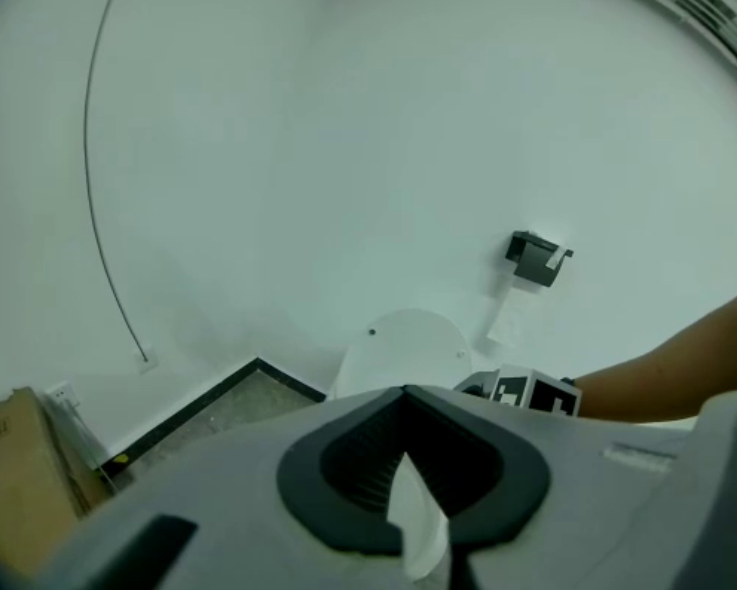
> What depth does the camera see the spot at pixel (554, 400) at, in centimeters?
14.3
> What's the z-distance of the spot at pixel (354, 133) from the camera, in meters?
0.707
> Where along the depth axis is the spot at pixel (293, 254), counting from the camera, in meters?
0.949
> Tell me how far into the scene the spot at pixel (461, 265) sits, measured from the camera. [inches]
28.0
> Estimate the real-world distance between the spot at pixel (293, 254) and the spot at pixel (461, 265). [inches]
27.1
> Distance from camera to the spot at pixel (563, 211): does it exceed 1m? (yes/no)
No
